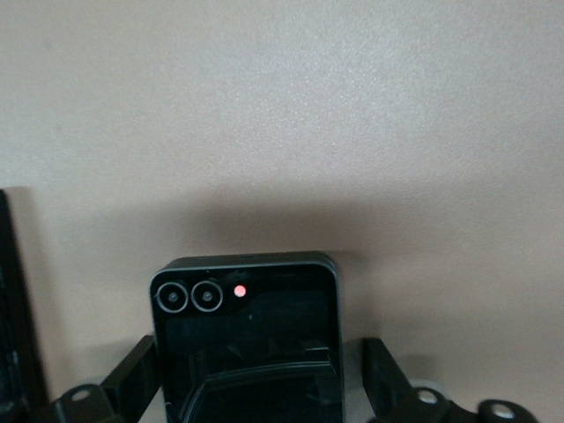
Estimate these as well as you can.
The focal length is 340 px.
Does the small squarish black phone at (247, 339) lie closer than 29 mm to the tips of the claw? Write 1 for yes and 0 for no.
0

